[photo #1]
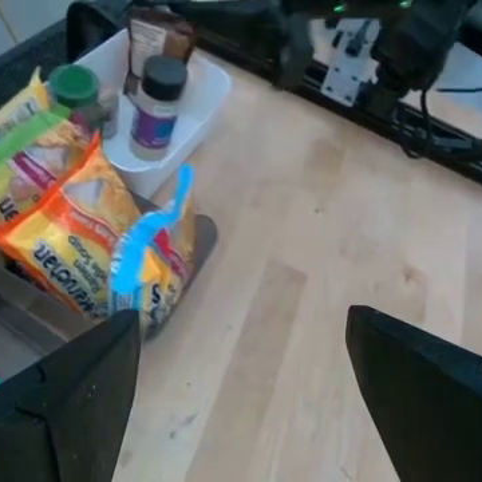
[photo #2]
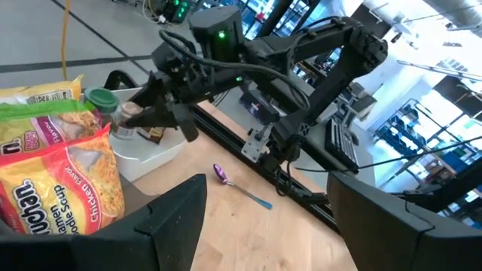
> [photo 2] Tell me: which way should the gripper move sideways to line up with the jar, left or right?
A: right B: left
B
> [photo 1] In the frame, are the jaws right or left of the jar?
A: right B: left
A
